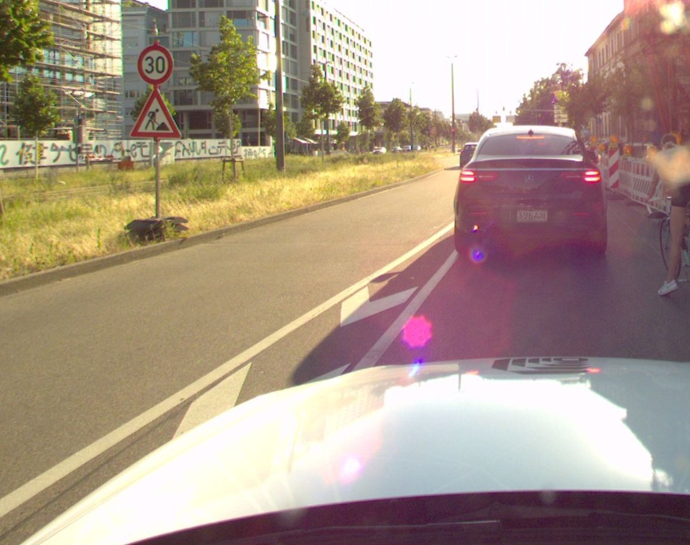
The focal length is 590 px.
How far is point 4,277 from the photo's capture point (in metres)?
7.72

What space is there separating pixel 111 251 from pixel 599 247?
6331mm

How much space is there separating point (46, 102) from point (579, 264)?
3591cm

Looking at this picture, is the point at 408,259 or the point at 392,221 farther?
the point at 392,221

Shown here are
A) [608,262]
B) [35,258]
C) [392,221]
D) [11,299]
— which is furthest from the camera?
[392,221]

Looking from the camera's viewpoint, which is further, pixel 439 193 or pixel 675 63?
pixel 439 193

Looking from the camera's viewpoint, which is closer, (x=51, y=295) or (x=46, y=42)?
(x=51, y=295)

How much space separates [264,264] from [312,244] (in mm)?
1270

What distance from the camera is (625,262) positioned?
22.1ft

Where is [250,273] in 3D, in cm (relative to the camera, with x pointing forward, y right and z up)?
(773, -97, 4)

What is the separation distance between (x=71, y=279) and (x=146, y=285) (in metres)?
1.02

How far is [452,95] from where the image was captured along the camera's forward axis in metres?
70.6

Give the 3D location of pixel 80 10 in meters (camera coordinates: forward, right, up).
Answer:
(69.72, -27.03, 27.92)

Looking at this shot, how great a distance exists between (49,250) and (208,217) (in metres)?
3.09

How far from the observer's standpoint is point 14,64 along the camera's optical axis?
1291 centimetres

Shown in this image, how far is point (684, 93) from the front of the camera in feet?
45.9

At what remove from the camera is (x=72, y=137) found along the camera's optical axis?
61465mm

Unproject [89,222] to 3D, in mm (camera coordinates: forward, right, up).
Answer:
(11726, -3998, 968)

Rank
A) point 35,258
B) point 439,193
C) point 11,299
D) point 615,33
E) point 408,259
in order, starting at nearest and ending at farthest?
1. point 11,299
2. point 408,259
3. point 35,258
4. point 439,193
5. point 615,33

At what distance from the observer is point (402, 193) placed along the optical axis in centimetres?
1761

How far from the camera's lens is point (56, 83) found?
2672 inches

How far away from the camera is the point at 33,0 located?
1293cm

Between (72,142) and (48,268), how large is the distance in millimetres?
55691
